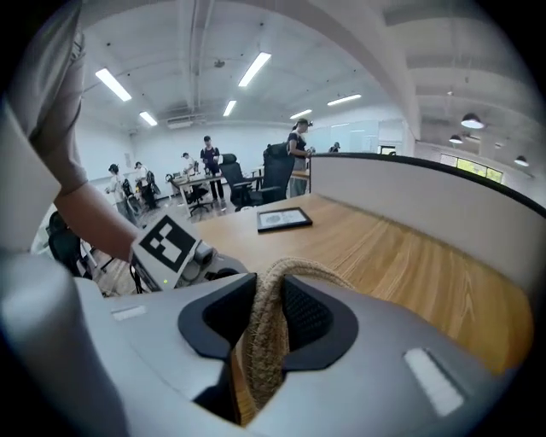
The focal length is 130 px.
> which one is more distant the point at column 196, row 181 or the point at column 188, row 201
The point at column 188, row 201 is deeper.
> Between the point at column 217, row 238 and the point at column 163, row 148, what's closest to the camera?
It looks like the point at column 217, row 238 is nearer.
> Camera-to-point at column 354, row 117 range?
Roughly 3.7 m.
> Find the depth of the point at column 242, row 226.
Approximately 0.5 m.
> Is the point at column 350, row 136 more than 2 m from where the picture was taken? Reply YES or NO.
YES
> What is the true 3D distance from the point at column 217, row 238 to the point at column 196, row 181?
Close to 2.5 m.
